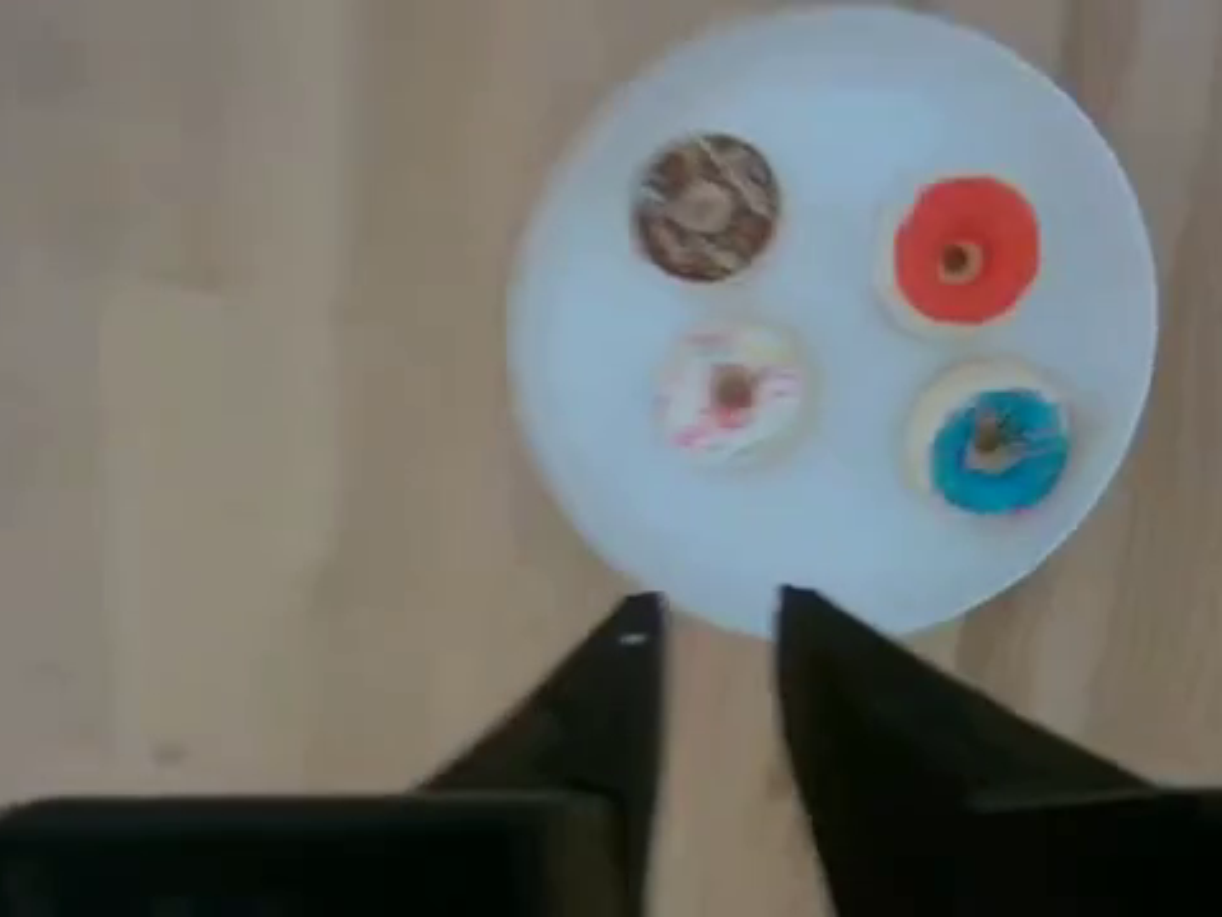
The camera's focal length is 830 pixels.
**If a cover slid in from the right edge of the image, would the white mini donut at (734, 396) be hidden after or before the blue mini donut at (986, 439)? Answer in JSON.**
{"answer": "after"}

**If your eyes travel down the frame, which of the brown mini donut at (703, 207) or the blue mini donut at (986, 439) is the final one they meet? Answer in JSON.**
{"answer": "the blue mini donut"}

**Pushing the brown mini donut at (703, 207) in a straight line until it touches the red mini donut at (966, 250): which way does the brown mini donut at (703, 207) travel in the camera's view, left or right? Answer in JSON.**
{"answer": "right"}

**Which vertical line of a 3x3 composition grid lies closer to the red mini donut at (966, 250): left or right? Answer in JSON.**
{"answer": "right"}

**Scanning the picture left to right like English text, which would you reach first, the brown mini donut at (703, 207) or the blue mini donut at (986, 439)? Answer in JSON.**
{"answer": "the brown mini donut"}

